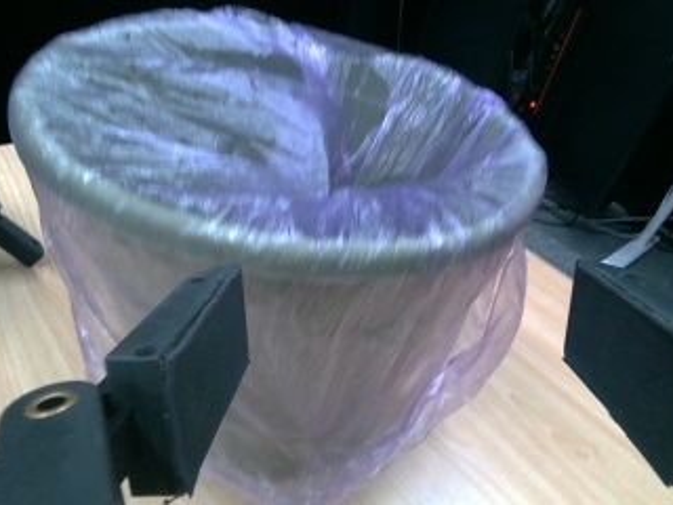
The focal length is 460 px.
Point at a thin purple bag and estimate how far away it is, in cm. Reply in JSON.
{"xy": [343, 158], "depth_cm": 26.2}
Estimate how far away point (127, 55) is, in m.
0.206
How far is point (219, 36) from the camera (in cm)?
24.4
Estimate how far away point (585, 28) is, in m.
1.765
